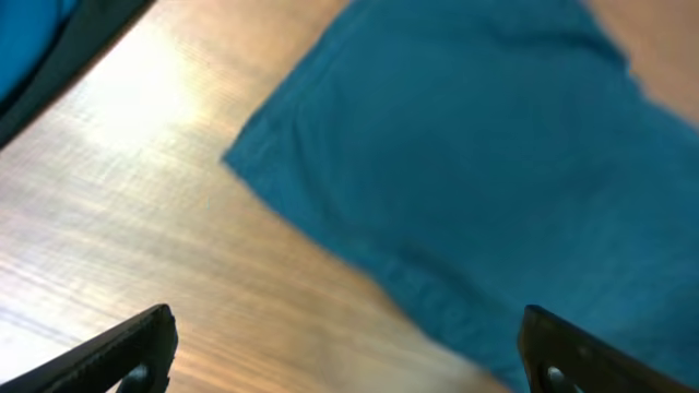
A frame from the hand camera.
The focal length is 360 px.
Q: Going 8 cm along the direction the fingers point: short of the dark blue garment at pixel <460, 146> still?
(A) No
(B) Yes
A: (B)
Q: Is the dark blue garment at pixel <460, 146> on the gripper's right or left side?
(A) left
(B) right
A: (B)
